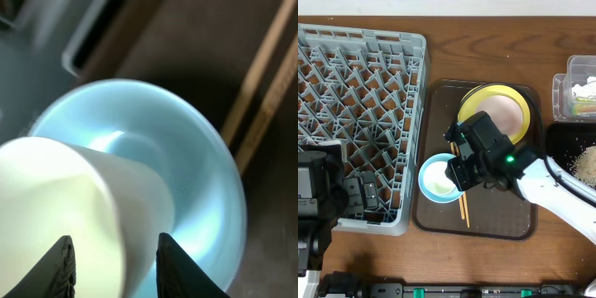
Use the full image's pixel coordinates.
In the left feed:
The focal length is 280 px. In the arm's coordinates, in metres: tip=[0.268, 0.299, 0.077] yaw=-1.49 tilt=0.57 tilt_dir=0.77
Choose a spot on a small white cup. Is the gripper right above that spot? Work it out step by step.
Small white cup: at (34, 227)
Going straight down, the gripper lands at: (163, 212)
Gap right in the picture ≈ -0.042 m
Gap up in the picture ≈ 0.002 m
Picture right, in the arm's axes = (cos(yaw), sin(yaw)) = (cos(-1.49), sin(-1.49)) = (0.081, -0.997)
Picture up, in the arm's axes = (-sin(yaw), cos(yaw)) = (0.997, 0.081)
Move = gap right × picture right + gap up × picture up = -0.042 × (0.081, -0.997) + 0.002 × (0.997, 0.081) = (-0.001, 0.042) m
New position = tip + move = (0.268, 0.299) + (-0.001, 0.042) = (0.267, 0.341) m
Distance to move = √((-0.001)² + 0.042²) = 0.042 m
Lined up (within 0.02 m)? 0.042 ≥ 0.02, so no
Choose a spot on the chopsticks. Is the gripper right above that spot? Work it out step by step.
Chopsticks: at (283, 76)
Going straight down, the gripper lands at: (163, 212)
Gap right in the picture ≈ 0.064 m
Gap up in the picture ≈ 0.077 m
Picture right, in the arm's axes = (cos(yaw), sin(yaw)) = (cos(-1.49), sin(-1.49)) = (0.081, -0.997)
Picture up, in the arm's axes = (-sin(yaw), cos(yaw)) = (0.997, 0.081)
Move = gap right × picture right + gap up × picture up = 0.064 × (0.081, -0.997) + 0.077 × (0.997, 0.081) = (0.082, -0.058) m
New position = tip + move = (0.268, 0.299) + (0.082, -0.058) = (0.350, 0.241) m
Distance to move = √(0.082² + (-0.058)²) = 0.100 m
Lined up (within 0.02 m)? 0.100 ≥ 0.02, so no
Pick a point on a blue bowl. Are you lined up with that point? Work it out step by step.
Blue bowl: at (191, 174)
Going straight down, the gripper lands at: (163, 212)
Gap right in the picture ≈ 0.018 m
Gap up in the picture ≈ 0.025 m
Picture right, in the arm's axes = (cos(yaw), sin(yaw)) = (cos(-1.49), sin(-1.49)) = (0.081, -0.997)
Picture up, in the arm's axes = (-sin(yaw), cos(yaw)) = (0.997, 0.081)
Move = gap right × picture right + gap up × picture up = 0.018 × (0.081, -0.997) + 0.025 × (0.997, 0.081) = (0.026, -0.016) m
New position = tip + move = (0.268, 0.299) + (0.026, -0.016) = (0.294, 0.283) m
Distance to move = √(0.026² + (-0.016)²) = 0.031 m
Lined up (within 0.02 m)? 0.031 ≥ 0.02, so no
